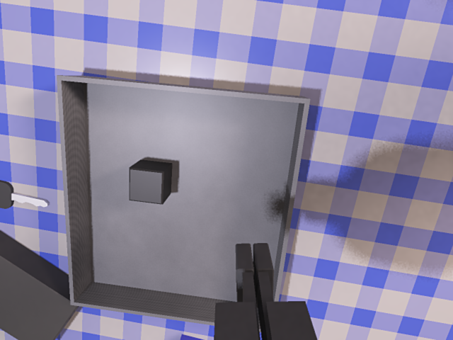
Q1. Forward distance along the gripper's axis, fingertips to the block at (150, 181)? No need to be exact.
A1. approximately 7 centimeters

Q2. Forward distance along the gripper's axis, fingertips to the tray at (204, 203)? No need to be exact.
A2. approximately 9 centimeters

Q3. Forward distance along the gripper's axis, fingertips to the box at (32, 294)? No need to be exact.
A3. approximately 8 centimeters

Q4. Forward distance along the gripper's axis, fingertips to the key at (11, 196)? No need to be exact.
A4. approximately 10 centimeters

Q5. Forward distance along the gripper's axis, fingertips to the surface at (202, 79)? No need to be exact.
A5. approximately 10 centimeters

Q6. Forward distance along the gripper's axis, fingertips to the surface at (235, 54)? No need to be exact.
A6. approximately 10 centimeters

